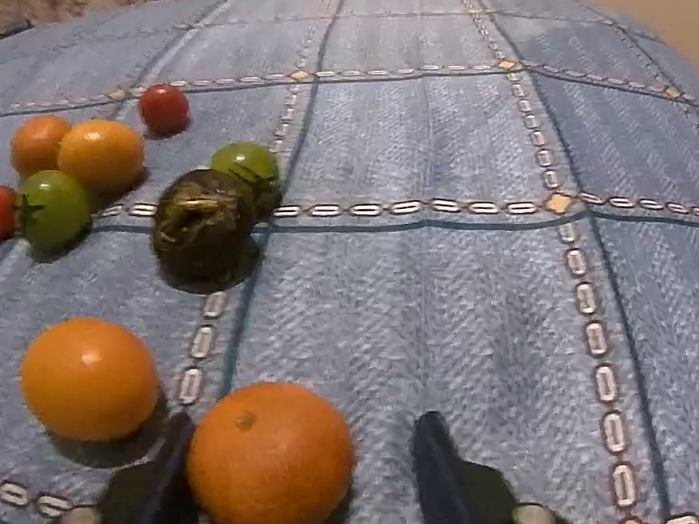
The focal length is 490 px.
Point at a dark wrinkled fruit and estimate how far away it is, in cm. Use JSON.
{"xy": [204, 220], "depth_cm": 15.8}
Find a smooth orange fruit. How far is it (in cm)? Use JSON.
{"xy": [270, 464], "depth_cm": 9.4}
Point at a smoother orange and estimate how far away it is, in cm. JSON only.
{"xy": [99, 152], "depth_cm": 19.4}
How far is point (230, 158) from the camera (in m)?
0.180
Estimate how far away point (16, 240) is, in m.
0.202
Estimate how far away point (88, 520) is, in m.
0.071
